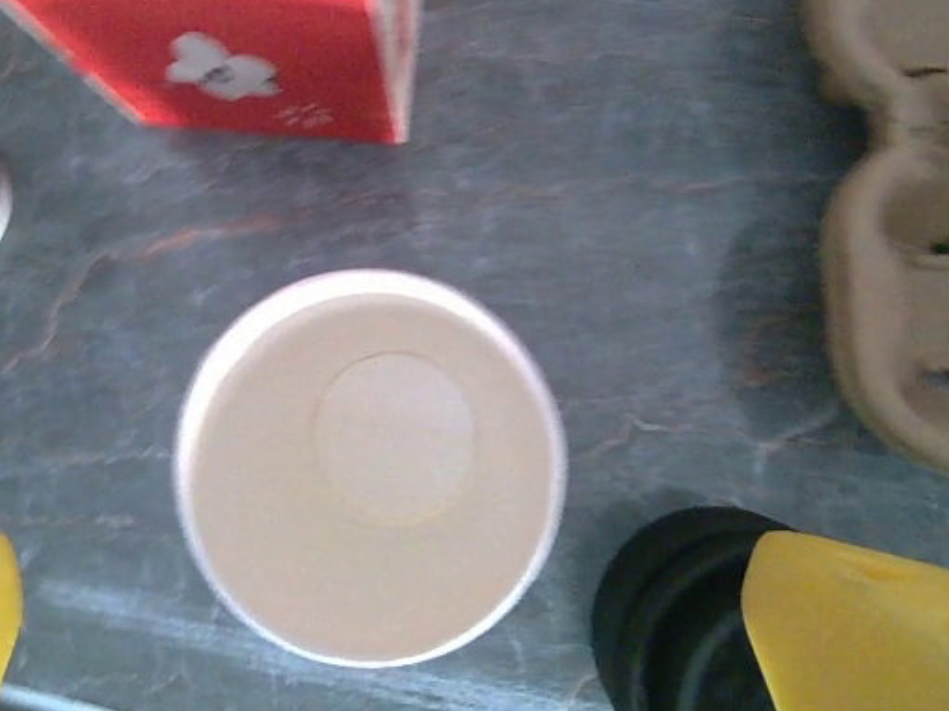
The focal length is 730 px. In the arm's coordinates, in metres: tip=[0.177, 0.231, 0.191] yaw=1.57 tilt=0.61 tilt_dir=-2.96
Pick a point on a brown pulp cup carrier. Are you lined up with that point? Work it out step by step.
Brown pulp cup carrier: at (894, 133)
Spot straight below the gripper: (421, 493)
Error right in the picture ~ 0.143 m
Error up in the picture ~ 0.103 m
Picture right, in the arm's axes = (cos(yaw), sin(yaw)) = (cos(1.57), sin(1.57)) = (0.001, 1.000)
Picture up, in the arm's axes = (-sin(yaw), cos(yaw)) = (-1.000, 0.001)
Move = error right * picture right + error up * picture up = 0.143 * (0.001, 1.000) + 0.103 * (-1.000, 0.001) = (-0.103, 0.143) m
New position = tip + move = (0.177, 0.231) + (-0.103, 0.143) = (0.074, 0.374) m
Length of the move = sqrt((-0.103)**2 + 0.143**2) = 0.176 m
Lined up (within 0.02 m)? 0.176 >= 0.02, so no
